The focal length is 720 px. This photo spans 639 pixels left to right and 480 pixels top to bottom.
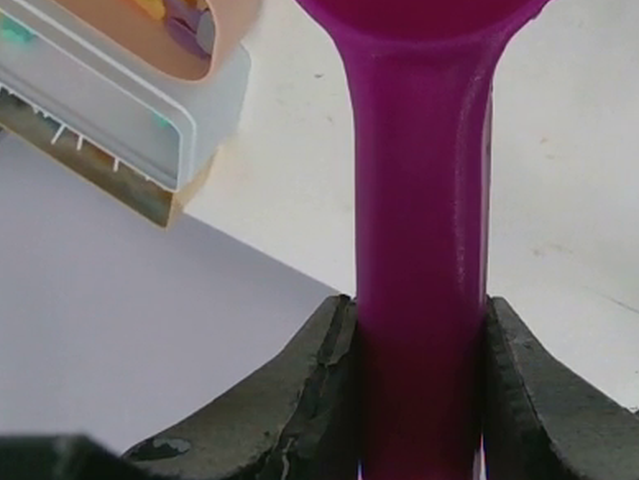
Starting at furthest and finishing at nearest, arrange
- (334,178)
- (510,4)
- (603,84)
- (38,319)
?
(38,319)
(334,178)
(603,84)
(510,4)

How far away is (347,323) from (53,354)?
2.075 ft

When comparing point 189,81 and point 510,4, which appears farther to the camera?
point 189,81

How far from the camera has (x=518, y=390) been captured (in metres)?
0.088

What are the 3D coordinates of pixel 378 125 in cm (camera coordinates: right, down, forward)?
(1.0, -1.9, 12.0)

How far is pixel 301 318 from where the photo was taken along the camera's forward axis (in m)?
0.696

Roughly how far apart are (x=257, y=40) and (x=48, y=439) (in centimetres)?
38.0

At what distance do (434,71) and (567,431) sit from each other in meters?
0.064

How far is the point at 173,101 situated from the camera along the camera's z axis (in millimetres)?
387

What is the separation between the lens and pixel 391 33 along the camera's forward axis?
4.46 inches

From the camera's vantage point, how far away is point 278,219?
596 millimetres

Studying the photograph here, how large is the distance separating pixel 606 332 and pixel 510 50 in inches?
9.43

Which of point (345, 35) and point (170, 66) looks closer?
point (345, 35)

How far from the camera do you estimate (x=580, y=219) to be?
0.368 m

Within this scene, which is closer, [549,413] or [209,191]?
[549,413]

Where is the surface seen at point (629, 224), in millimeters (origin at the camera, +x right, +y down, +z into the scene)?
(160, -8, 348)

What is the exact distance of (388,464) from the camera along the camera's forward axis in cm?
13.0

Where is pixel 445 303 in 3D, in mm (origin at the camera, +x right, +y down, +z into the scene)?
(22, 11, 123)

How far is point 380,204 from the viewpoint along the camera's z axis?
0.402 ft

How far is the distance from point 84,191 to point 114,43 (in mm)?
394

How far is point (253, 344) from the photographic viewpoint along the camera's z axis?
2.256ft

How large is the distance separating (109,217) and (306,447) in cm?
70.0

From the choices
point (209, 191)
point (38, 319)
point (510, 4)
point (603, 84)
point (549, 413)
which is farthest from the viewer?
point (38, 319)
